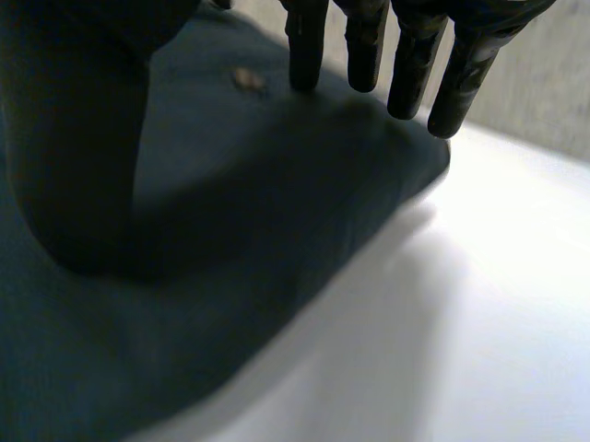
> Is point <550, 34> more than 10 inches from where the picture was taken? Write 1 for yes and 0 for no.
1
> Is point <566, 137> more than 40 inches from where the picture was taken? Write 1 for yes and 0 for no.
0
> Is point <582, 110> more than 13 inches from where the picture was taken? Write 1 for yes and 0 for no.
1
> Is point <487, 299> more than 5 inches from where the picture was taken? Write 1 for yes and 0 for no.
1
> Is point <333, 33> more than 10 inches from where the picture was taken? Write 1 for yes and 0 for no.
1
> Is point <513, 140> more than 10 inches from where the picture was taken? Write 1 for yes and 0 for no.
1
